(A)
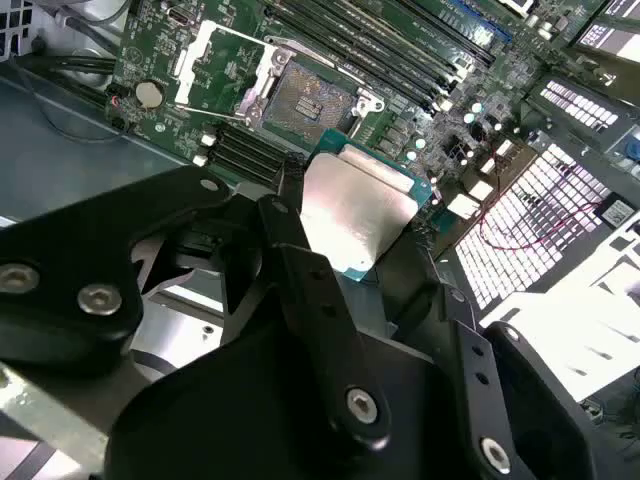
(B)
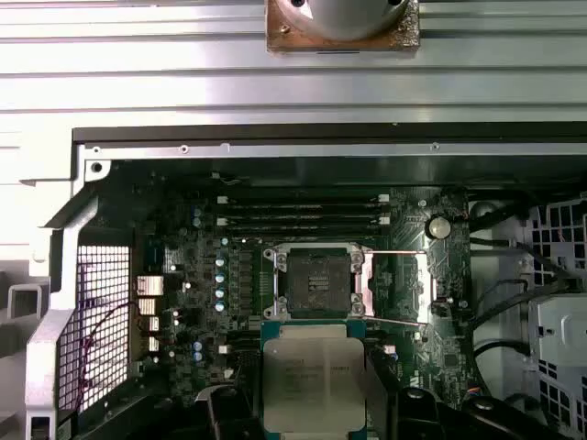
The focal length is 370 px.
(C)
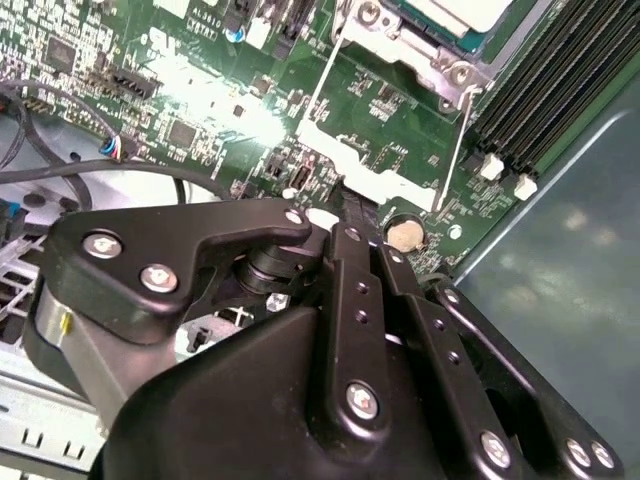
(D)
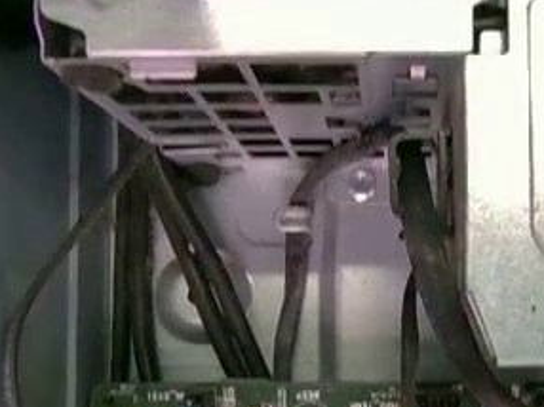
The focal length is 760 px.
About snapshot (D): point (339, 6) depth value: 13.4 cm
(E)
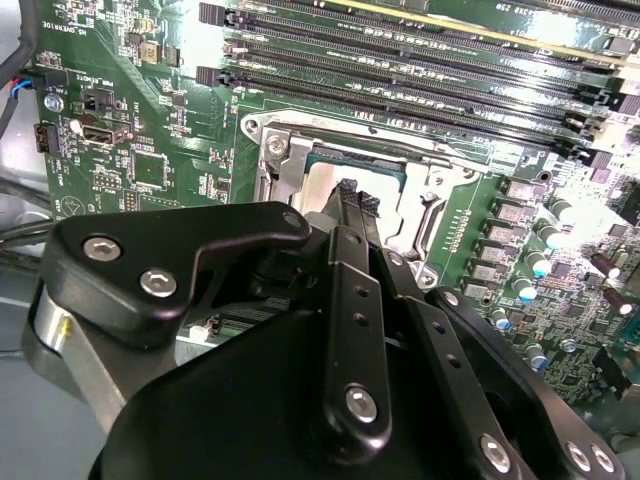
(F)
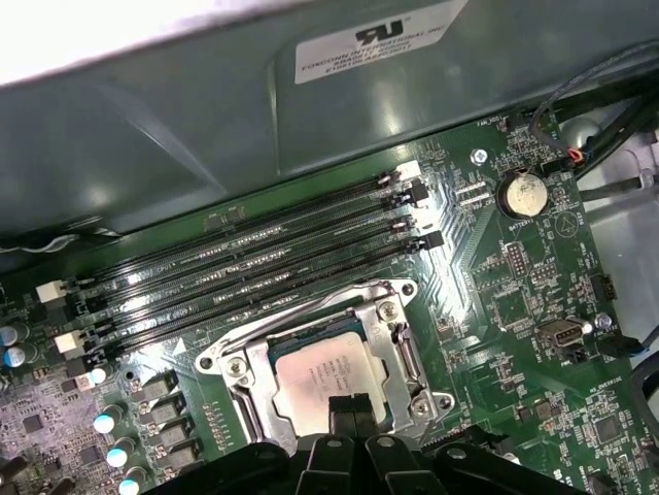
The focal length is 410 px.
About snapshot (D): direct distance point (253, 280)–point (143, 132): 5.8 cm
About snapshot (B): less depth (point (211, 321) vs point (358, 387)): point (358, 387)
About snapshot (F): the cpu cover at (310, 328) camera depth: 17.7 cm
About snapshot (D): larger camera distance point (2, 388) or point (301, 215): point (301, 215)
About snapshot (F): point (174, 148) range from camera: 9.3 cm
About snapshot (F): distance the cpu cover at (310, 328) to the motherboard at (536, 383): 11.3 cm
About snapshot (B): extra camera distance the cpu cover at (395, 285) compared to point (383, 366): 20.5 cm
